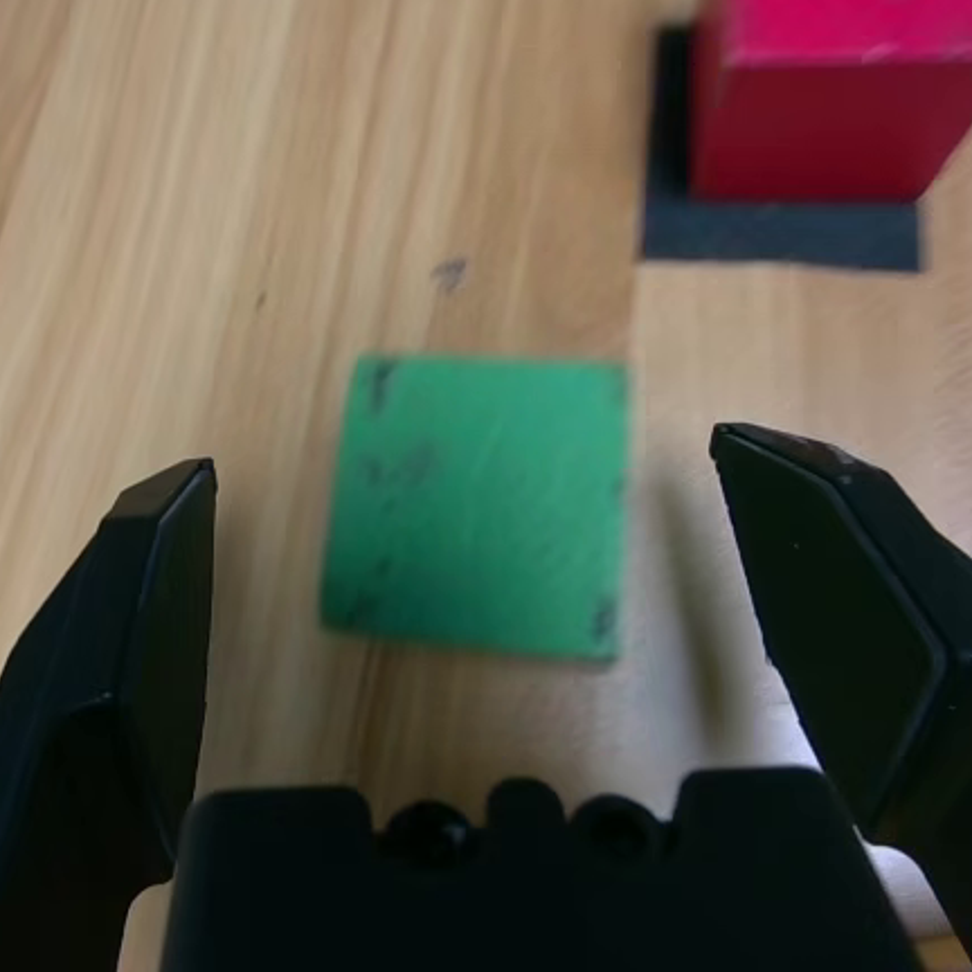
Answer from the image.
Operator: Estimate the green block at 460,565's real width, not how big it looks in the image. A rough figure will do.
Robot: 5 cm or so.
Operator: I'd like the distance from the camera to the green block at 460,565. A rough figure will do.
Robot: About 15 cm.
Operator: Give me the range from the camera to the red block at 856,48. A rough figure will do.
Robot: It's roughly 13 cm from the lens.
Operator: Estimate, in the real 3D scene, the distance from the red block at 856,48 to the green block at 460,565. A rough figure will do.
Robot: The distance is about 10 cm.
